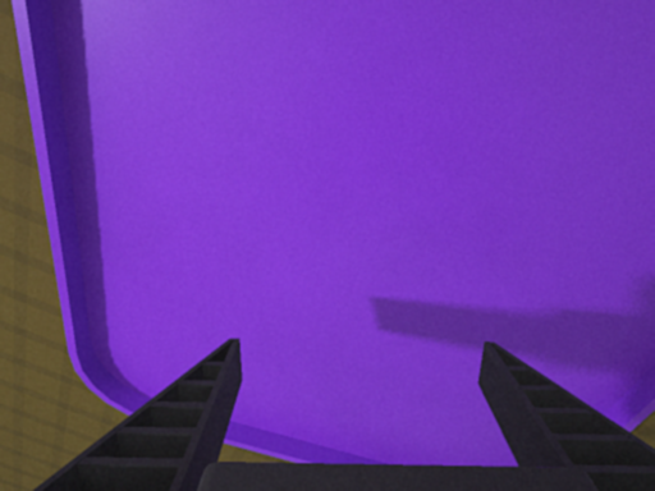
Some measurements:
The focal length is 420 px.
Prompt: What's the remaining forward stroke to the tray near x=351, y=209 in centimeters?
Response: about 3 cm

Prompt: Which vertical adjustment, up or down in the camera picture, aims the jaws straight at the tray?
Response: up

Prompt: Distance of point x=599, y=220 from the gripper fingertips in centimeters?
Response: about 9 cm

Prompt: If I want the fingers aimed exactly at point x=429, y=223, how do I shift them without going forward in centimeters?
Response: 2 cm to the right, then 4 cm up

